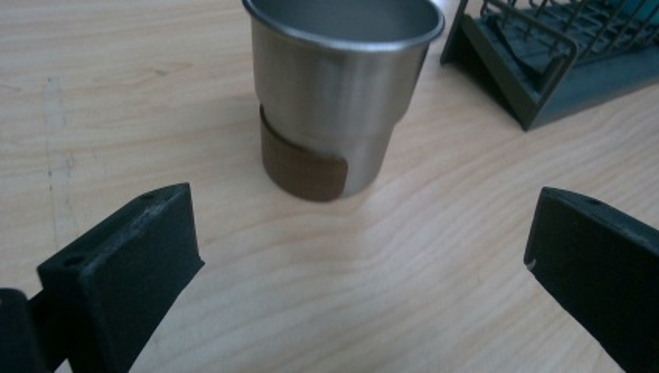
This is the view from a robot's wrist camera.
Of the steel cup seen at (342, 86) and pixel (634, 126), the lower depth value goes to the steel cup seen at (342, 86).
As the crow flies, the steel cup seen at (342, 86) to pixel (634, 126) is two hundred sixty-one millimetres.
Going straight from pixel (526, 230) to pixel (173, 120) covers two hundred seven millimetres.
The distance separating pixel (428, 213) and pixel (342, 235) is roughly forty-eight millimetres.
The camera sees pixel (428, 213) at a depth of one hundred seventy-six millimetres.
